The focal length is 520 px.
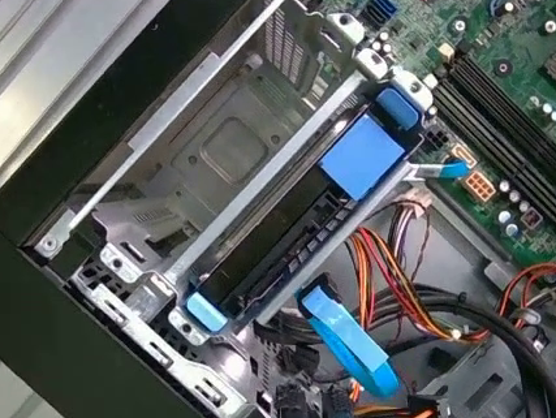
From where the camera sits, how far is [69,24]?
346 mm

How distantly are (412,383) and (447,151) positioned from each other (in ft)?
0.531

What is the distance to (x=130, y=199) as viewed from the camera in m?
0.269

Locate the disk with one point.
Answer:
[283, 253]

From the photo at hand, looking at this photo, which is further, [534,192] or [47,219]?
[534,192]

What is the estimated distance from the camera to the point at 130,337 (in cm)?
18.8

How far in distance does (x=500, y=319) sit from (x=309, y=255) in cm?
14.2

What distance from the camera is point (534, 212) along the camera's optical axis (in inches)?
13.15

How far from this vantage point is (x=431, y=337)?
356 millimetres

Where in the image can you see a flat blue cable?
(348,347)

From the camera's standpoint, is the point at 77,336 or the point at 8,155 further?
the point at 8,155

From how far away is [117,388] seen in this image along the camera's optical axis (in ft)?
0.597

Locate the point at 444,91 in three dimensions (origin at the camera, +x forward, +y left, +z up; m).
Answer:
(0.329, -0.106, 0.074)

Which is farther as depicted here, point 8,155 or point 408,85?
point 8,155

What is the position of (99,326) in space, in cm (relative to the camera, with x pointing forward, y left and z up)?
(18.0, 6.3, -4.1)

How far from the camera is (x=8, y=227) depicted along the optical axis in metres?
0.178

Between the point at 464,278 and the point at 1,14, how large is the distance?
362 mm

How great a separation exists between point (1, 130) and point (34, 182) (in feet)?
0.679

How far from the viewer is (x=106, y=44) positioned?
1.138ft
